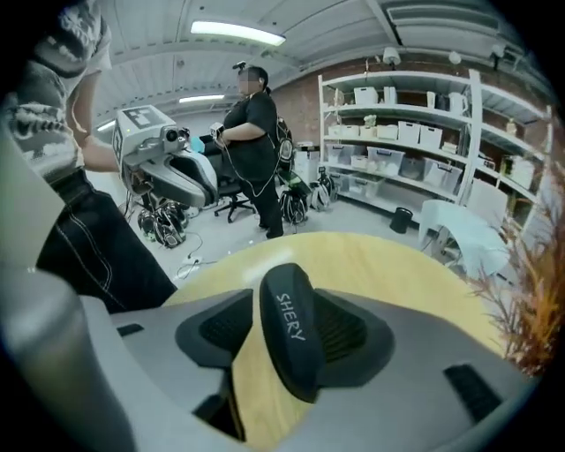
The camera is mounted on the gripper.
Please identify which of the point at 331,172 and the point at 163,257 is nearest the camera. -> The point at 163,257.
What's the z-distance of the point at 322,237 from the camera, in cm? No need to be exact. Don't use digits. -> Twenty-nine centimetres.
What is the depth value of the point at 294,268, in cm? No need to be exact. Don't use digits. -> Sixteen centimetres.
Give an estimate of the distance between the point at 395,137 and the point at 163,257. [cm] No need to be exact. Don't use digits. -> Two hundred ninety-eight centimetres.
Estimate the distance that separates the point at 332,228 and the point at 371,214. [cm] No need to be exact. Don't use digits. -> Seventy-two centimetres.
